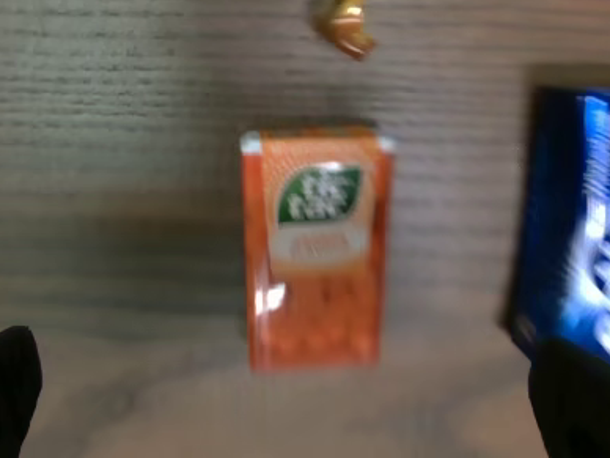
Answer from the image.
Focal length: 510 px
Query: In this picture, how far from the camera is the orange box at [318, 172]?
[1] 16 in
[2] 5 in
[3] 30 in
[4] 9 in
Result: 2
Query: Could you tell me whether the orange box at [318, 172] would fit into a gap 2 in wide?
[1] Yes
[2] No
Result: 1
